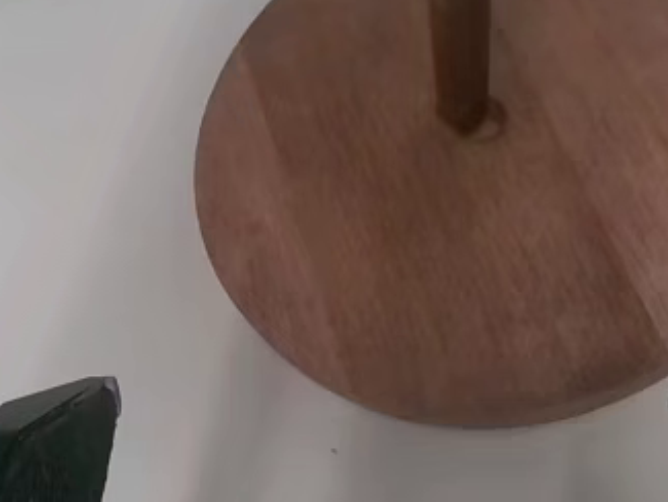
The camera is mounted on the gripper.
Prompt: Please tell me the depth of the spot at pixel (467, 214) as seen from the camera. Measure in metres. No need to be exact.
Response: Approximately 0.18 metres.

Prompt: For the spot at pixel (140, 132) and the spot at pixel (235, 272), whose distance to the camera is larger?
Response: The spot at pixel (140, 132).

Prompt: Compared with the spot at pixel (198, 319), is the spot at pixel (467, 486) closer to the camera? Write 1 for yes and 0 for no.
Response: 1

